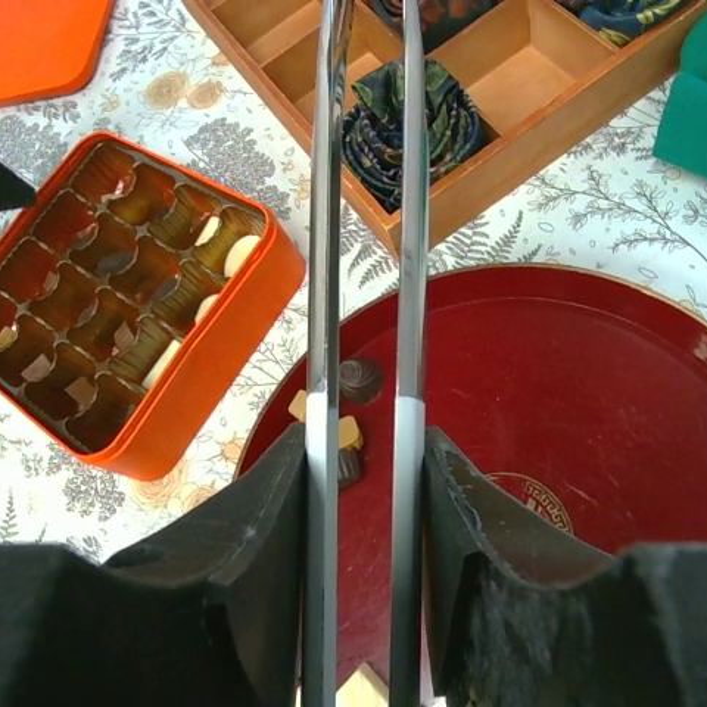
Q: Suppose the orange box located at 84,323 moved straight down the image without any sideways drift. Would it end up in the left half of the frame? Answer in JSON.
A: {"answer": "yes"}
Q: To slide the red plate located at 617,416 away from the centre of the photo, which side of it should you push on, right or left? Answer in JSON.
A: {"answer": "left"}
